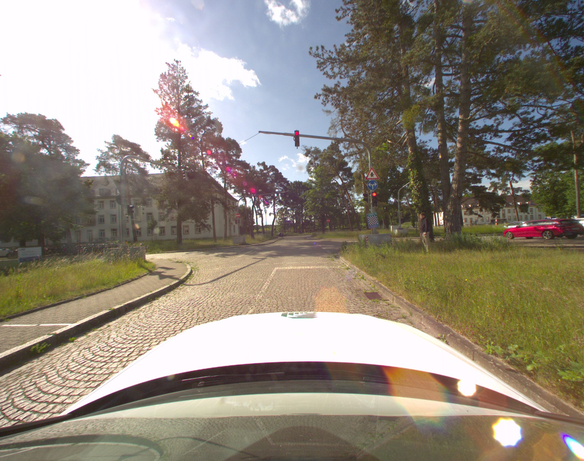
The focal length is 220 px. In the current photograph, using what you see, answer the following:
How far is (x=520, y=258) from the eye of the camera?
6070mm

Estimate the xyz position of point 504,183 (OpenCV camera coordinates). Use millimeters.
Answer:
(67472, -14632, 70879)

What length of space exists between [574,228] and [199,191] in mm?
37332

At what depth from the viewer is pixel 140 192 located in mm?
43598

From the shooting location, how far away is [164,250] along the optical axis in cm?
2404

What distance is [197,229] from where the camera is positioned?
55.4m

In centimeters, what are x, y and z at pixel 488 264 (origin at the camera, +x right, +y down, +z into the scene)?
(506, 92, 575)

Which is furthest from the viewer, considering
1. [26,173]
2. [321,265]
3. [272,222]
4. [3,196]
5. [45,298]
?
[272,222]

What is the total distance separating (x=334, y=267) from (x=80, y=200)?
113 feet

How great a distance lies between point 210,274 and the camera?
29.1ft

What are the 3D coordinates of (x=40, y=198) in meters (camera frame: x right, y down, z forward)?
(-31.26, -3.72, 26.76)

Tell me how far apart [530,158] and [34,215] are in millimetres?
41147

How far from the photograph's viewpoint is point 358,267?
810 centimetres

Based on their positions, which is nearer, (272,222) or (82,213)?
(82,213)

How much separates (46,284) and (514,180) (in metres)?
102

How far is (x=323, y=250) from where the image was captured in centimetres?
1646

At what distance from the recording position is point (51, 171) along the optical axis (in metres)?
24.7

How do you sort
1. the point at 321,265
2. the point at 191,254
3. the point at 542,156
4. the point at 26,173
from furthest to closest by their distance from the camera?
1. the point at 26,173
2. the point at 191,254
3. the point at 542,156
4. the point at 321,265

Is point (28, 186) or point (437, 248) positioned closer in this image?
point (437, 248)

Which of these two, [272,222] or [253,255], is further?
[272,222]

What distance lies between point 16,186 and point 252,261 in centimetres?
3131

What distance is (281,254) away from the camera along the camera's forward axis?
47.4 ft

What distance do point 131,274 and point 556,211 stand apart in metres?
115
